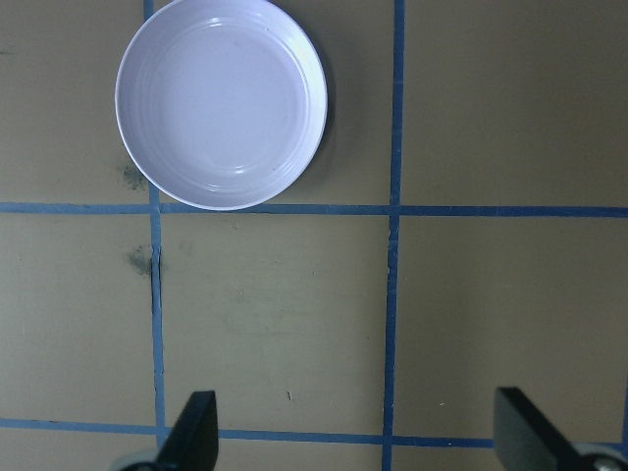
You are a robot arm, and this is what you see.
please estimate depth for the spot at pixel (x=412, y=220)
The distance between the lens and the spot at pixel (x=412, y=220) is 17.5 in.
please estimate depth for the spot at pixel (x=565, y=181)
The distance between the lens and the spot at pixel (x=565, y=181) is 17.0 in.
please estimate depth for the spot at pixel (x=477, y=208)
The distance between the lens and the spot at pixel (x=477, y=208) is 17.3 in.
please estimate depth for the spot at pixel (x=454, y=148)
The distance between the lens and the spot at pixel (x=454, y=148) is 17.1 in.
